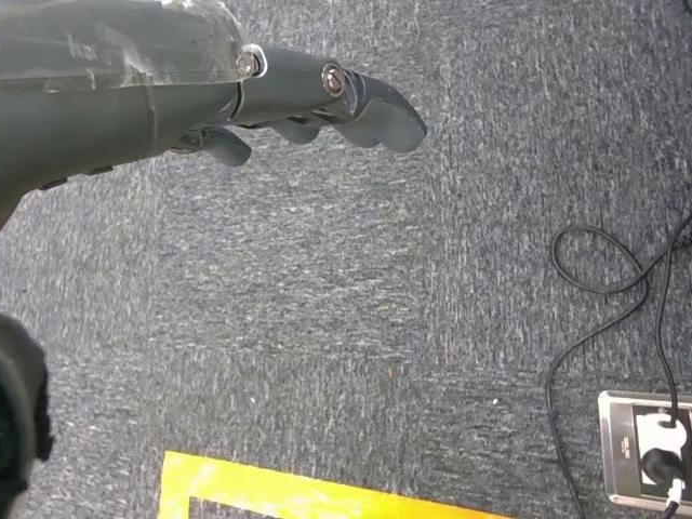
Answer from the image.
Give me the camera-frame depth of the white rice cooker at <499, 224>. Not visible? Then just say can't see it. can't see it
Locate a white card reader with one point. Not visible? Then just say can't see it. can't see it
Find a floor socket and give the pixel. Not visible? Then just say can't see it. <668, 448>
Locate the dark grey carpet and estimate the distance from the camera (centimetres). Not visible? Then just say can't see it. <394, 304>, 53.8 cm
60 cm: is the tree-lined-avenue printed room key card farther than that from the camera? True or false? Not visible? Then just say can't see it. can't see it
